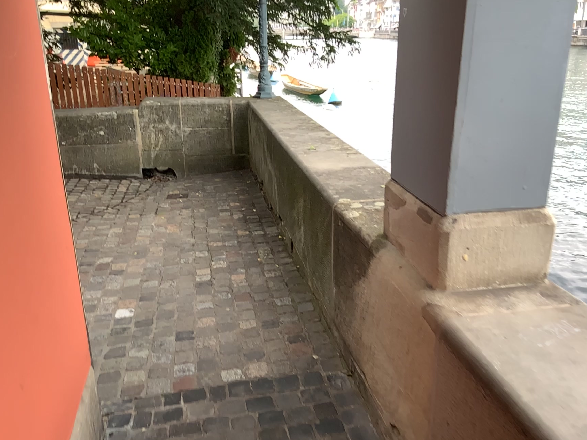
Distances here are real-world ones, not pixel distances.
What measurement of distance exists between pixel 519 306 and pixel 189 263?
2.45 metres

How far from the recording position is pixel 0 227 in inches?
44.4

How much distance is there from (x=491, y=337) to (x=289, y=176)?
92.8 inches

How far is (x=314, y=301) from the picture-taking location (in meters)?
2.94

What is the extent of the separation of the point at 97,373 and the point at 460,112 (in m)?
1.78

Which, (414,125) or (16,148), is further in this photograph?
(414,125)

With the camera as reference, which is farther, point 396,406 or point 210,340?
point 210,340

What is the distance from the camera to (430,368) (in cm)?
147

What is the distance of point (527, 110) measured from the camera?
1.44 metres

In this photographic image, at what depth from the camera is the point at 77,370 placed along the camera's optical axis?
1.73 m

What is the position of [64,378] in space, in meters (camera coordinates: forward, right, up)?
(1.57, -0.66, -0.46)

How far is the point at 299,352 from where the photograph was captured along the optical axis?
250cm

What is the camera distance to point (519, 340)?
1.31 metres

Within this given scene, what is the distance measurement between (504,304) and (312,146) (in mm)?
2243

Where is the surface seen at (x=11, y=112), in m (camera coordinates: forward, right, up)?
(1.26, -0.66, 0.25)

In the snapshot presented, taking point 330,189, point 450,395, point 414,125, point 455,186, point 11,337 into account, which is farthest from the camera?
point 330,189

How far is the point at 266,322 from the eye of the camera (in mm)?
2787

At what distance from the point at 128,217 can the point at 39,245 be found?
3.28 metres

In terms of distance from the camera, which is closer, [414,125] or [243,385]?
[414,125]

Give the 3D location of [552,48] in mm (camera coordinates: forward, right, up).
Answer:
(1388, 660, 436)

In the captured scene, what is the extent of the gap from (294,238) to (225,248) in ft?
1.94

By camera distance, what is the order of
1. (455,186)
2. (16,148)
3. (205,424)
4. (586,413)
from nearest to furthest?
(586,413) → (16,148) → (455,186) → (205,424)

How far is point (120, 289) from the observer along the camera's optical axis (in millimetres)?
3189
